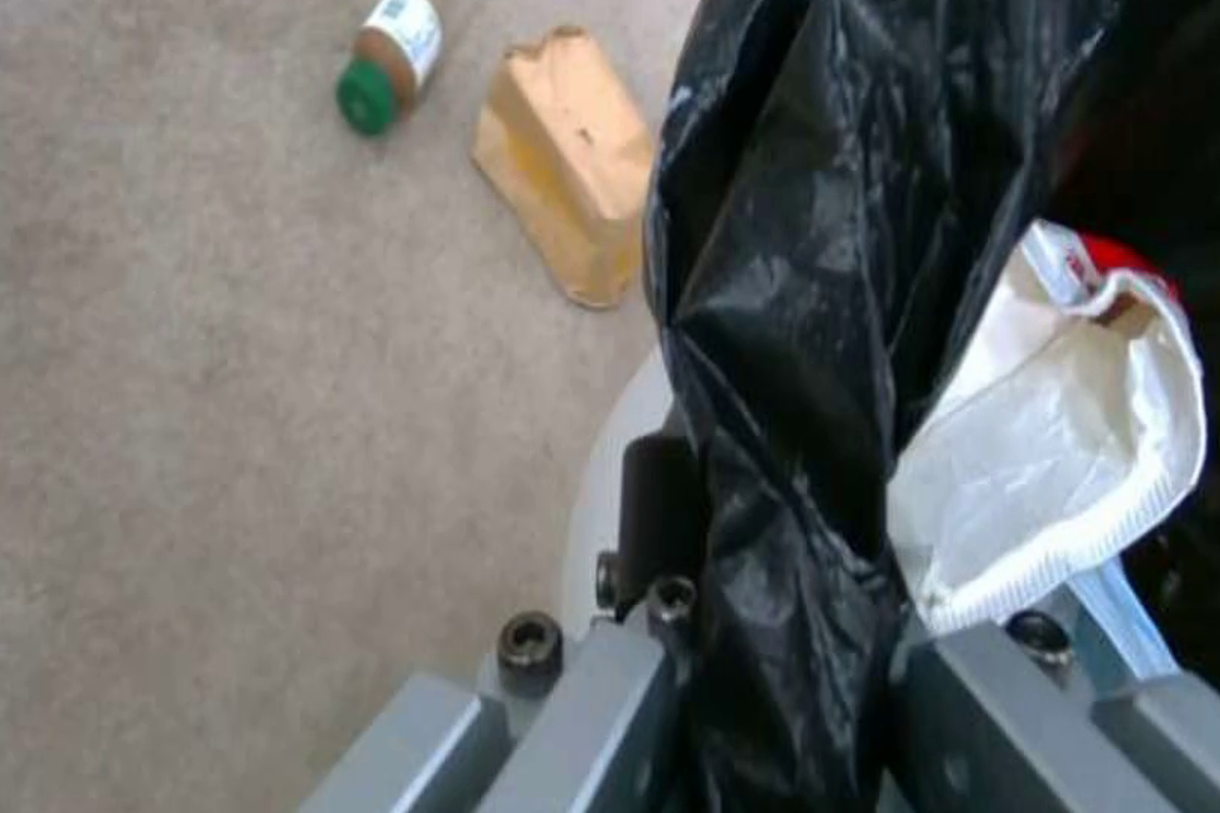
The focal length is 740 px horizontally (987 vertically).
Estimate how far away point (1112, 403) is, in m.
0.166
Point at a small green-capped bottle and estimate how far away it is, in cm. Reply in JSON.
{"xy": [388, 58], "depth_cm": 53.3}
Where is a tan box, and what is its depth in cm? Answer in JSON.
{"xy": [569, 160], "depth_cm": 55.3}
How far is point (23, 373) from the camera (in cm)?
40.4
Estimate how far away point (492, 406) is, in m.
0.543
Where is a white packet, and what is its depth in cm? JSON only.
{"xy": [1053, 456], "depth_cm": 17.0}
